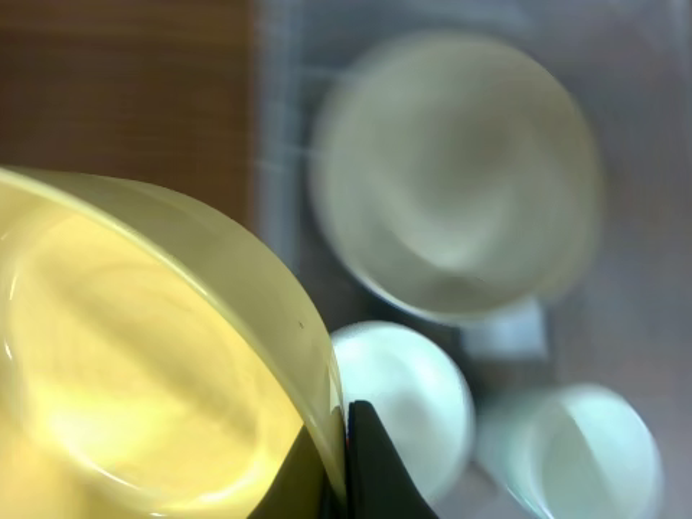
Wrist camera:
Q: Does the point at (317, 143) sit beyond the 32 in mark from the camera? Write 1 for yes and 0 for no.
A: 0
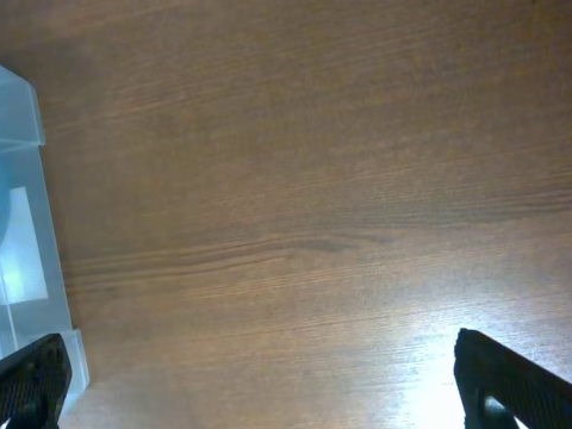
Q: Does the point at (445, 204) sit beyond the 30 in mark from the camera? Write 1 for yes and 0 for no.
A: 0
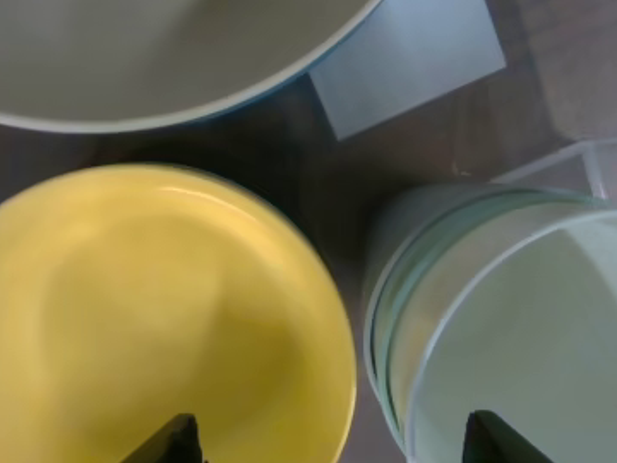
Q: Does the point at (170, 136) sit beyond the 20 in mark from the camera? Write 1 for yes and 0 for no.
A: 0
